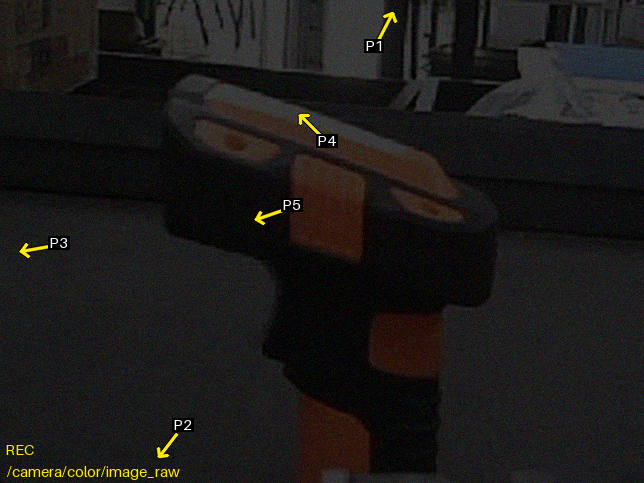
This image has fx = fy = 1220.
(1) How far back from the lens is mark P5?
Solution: 13.7 inches
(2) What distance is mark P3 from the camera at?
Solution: 33.3 inches
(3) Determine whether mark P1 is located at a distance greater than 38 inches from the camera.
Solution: yes
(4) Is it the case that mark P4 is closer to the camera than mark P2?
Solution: yes
